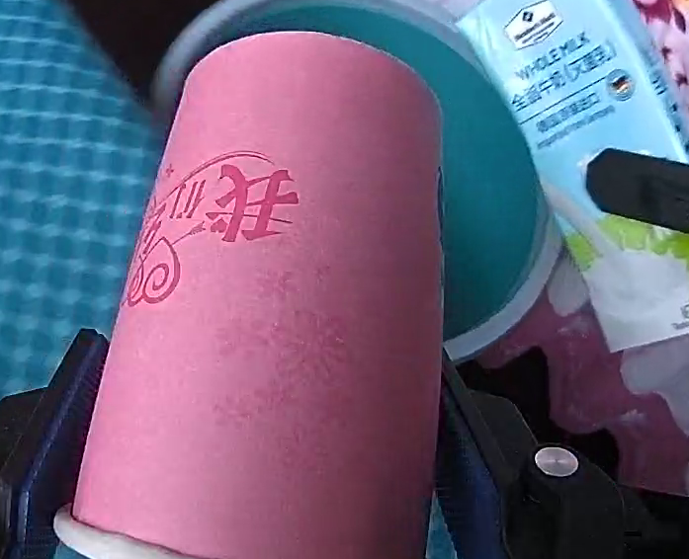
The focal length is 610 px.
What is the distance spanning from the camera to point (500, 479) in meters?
0.082

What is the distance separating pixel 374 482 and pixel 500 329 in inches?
9.11

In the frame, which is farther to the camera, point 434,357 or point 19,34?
point 19,34

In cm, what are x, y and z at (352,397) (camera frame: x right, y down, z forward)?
(0.1, 1.7, 8.7)

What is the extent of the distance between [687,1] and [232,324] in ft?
1.256

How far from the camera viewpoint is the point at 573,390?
612mm

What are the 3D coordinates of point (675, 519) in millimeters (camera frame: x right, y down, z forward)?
(51, 38, 78)

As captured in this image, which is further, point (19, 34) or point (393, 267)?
point (19, 34)

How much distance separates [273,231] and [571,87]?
116 millimetres

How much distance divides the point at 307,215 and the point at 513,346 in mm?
497

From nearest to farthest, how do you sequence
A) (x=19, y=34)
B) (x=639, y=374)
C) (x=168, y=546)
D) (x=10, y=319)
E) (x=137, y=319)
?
(x=168, y=546) → (x=137, y=319) → (x=10, y=319) → (x=19, y=34) → (x=639, y=374)

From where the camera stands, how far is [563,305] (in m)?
0.486

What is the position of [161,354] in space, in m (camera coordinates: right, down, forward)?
(-0.027, 0.012, 0.087)

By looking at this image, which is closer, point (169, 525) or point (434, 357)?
point (169, 525)

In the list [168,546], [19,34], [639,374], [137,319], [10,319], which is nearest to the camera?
[168,546]

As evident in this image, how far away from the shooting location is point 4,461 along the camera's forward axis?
0.243 feet

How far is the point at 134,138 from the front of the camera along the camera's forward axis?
0.215 metres

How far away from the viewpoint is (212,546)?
73 millimetres

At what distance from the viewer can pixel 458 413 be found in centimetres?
9.9

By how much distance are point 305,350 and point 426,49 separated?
13.27 inches

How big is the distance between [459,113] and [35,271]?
0.986 ft

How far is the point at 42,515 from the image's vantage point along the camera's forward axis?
74mm

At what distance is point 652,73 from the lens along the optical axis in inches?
5.99
